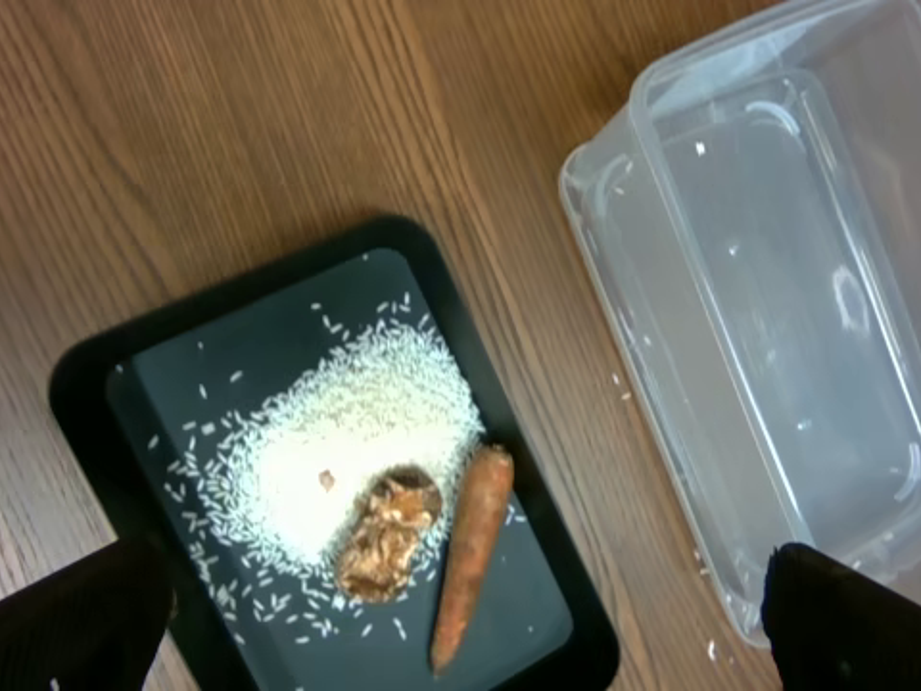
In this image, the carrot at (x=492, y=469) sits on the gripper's right.
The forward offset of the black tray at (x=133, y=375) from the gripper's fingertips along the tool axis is 7.9 in.
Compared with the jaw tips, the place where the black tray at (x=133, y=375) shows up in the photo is higher.
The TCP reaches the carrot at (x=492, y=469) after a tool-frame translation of 0.4 in right, 5.0 in down and 7.6 in forward.
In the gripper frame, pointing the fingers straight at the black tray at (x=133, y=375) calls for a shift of 6.6 in left and 3.0 in down.
